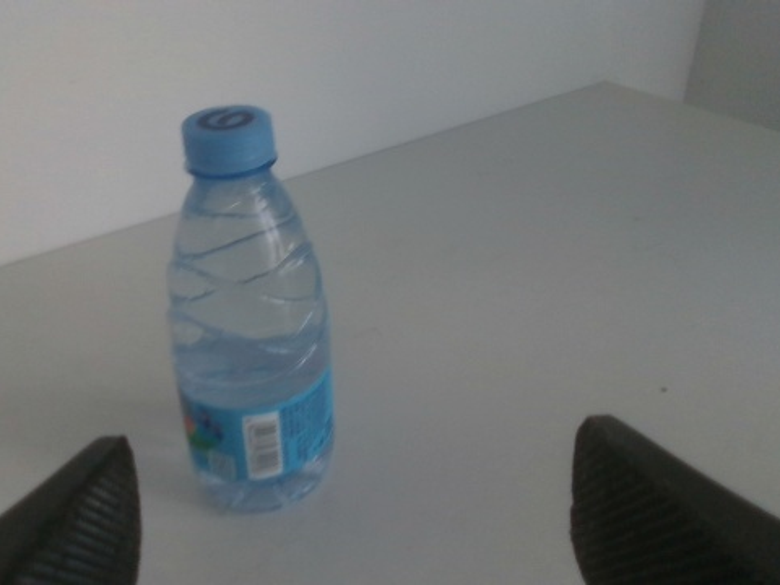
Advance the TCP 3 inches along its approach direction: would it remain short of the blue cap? Yes.
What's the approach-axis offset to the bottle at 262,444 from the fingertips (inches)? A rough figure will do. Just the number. 6
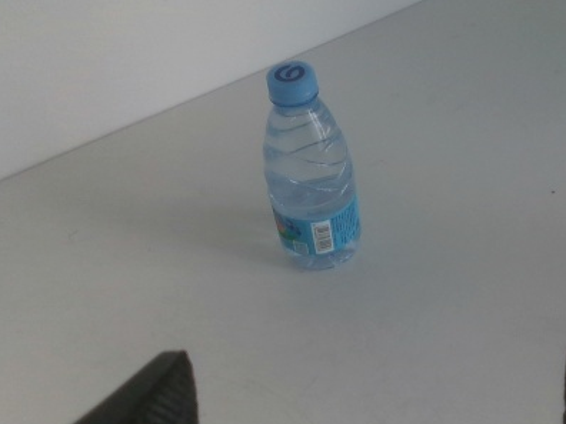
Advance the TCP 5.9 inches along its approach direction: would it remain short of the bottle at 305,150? Yes.
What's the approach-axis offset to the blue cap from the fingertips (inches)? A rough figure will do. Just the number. 12
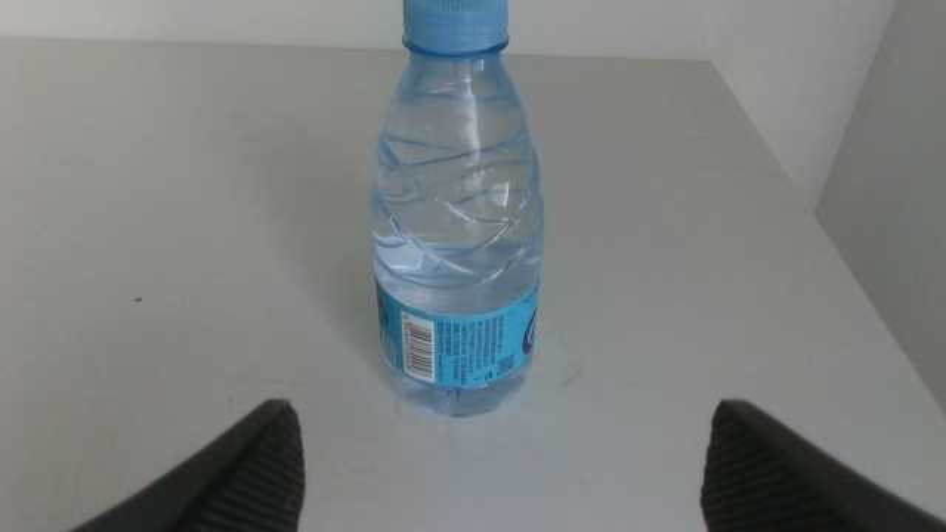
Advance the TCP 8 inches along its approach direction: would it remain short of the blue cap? No.
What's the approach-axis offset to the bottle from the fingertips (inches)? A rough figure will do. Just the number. 4
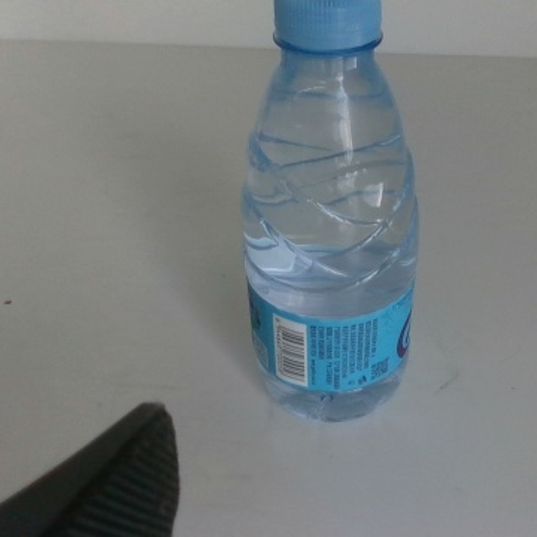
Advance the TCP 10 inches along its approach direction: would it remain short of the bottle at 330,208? No.
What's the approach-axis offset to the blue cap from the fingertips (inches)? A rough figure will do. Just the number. 4
